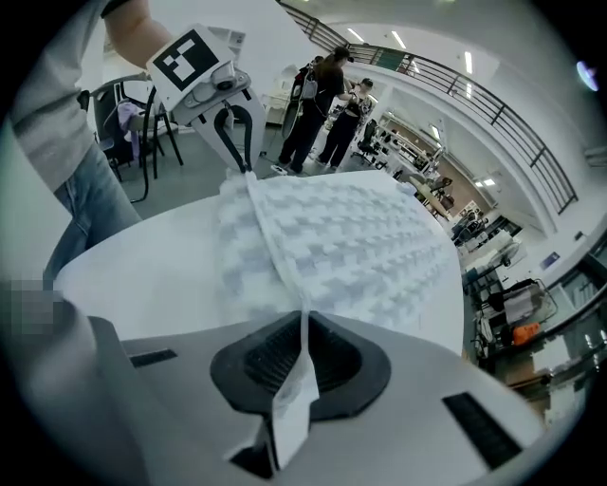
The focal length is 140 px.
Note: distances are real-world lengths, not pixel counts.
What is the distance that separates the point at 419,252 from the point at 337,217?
0.25 meters

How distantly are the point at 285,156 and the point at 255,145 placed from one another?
6.419ft

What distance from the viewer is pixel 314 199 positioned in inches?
10.49

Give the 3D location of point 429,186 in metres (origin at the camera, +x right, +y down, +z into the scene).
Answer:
(1.233, -0.550, 1.122)

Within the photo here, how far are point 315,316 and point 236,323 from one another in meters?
0.08

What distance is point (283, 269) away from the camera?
0.16 metres

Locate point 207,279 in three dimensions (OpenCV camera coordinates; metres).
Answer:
(-0.107, 0.041, 0.134)

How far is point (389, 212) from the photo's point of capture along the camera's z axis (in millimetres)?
369

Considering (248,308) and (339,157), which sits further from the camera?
(339,157)

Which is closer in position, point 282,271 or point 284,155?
point 282,271

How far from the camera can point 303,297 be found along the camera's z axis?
15.3 centimetres

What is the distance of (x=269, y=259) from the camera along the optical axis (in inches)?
6.40

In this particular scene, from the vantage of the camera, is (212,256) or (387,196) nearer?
(212,256)

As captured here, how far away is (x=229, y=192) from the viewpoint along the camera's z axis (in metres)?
0.20

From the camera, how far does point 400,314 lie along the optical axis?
0.18 m

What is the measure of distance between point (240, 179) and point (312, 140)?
1.82 metres

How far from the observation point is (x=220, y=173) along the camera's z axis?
4.529 feet

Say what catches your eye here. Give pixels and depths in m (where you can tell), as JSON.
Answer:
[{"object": "towel", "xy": [341, 237], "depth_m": 0.230}, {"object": "white label", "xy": [289, 399]}]
